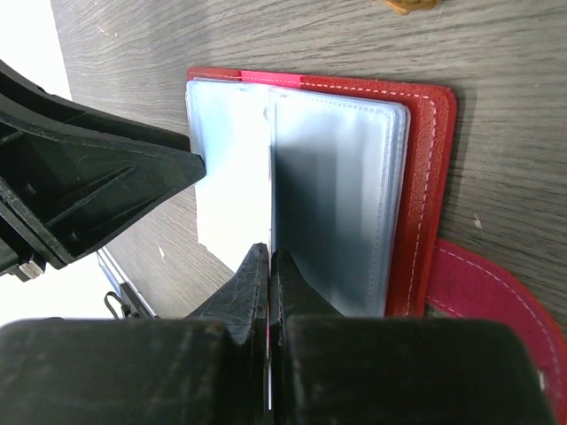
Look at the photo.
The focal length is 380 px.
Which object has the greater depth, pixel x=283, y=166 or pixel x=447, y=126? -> pixel x=283, y=166
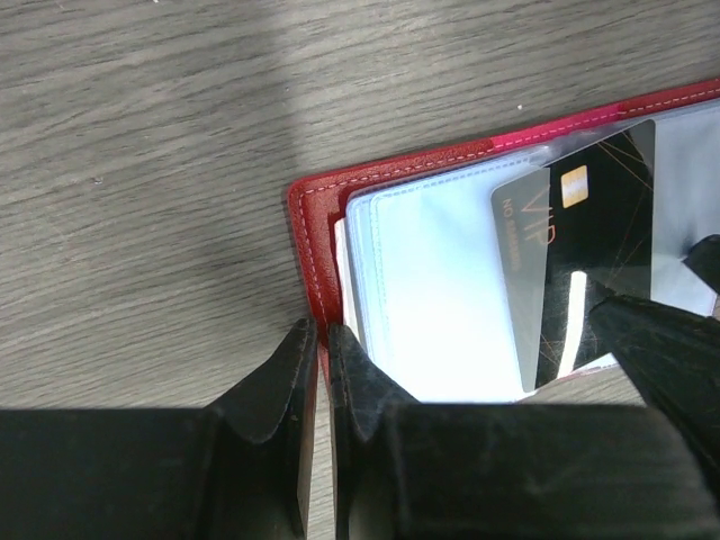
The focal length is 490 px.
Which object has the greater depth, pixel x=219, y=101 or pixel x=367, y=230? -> pixel x=367, y=230
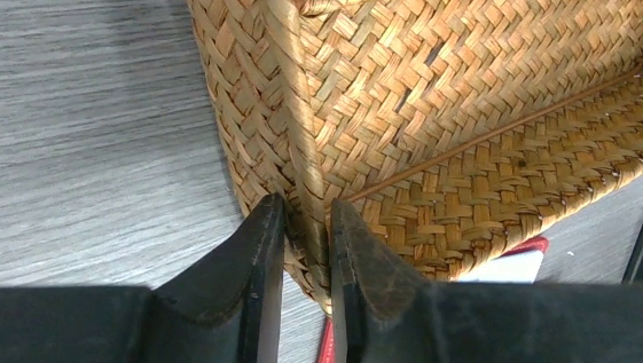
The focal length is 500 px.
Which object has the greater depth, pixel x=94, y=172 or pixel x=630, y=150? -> pixel x=630, y=150
